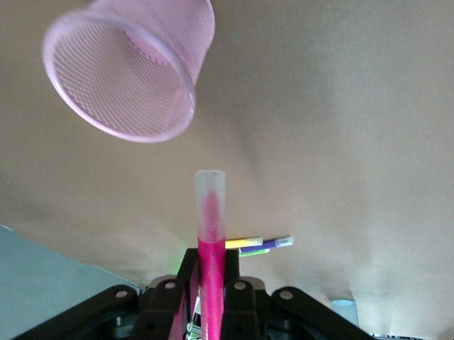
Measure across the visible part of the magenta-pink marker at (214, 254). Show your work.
Physical size ≈ 1.4 cm
Edges: (199, 255), (225, 254)
Size in the image = √((225 - 199)² + (255 - 254)²) = 26 px
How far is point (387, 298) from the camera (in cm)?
80.4
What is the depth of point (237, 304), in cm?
10.3
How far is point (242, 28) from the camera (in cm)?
21.9
